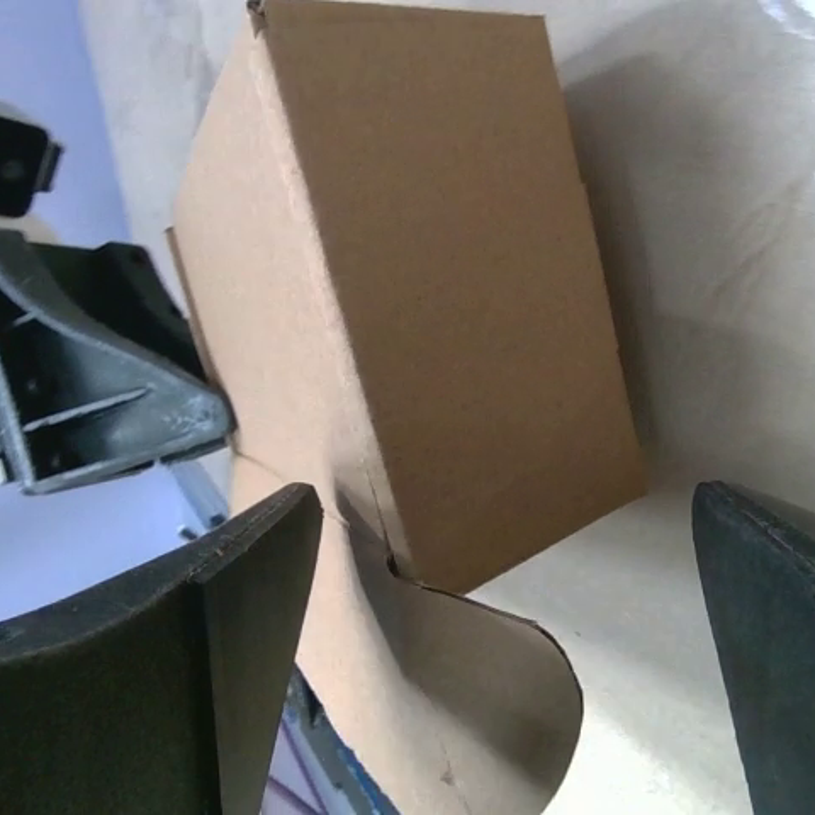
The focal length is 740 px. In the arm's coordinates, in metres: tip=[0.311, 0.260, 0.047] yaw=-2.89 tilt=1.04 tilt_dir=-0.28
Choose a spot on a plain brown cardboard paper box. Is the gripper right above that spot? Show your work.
Plain brown cardboard paper box: at (386, 253)
Going straight down, the gripper lands at: (505, 494)
Error right in the image ≈ 0.001 m
Error up in the image ≈ 0.051 m
Image right, in the arm's axes = (cos(yaw), sin(yaw)) = (cos(-2.89), sin(-2.89)) = (-0.969, -0.249)
Image up, in the arm's axes = (-sin(yaw), cos(yaw)) = (0.249, -0.969)
Move = error right · image right + error up · image up = 0.001 · (-0.969, -0.249) + 0.051 · (0.249, -0.969) = (0.012, -0.050) m
Target = tip + move = (0.311, 0.260) + (0.012, -0.050) = (0.323, 0.210) m
Length of the move = √(0.012² + (-0.050)²) = 0.051 m
Lined up (within 0.02 m)? 0.051 ≥ 0.02, so no
